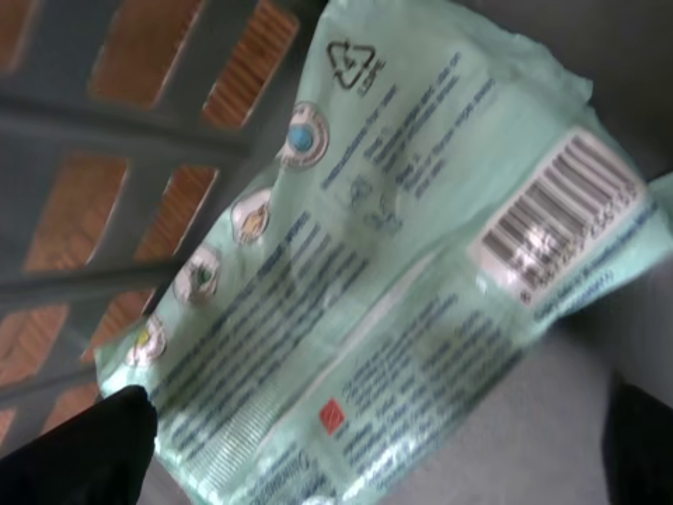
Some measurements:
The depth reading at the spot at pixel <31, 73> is 62 mm.
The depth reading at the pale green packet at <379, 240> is 88 mm.
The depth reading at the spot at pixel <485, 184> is 80 mm.
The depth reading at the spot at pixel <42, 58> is 62 mm.
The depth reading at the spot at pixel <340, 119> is 90 mm.
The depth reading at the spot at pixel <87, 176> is 80 mm.
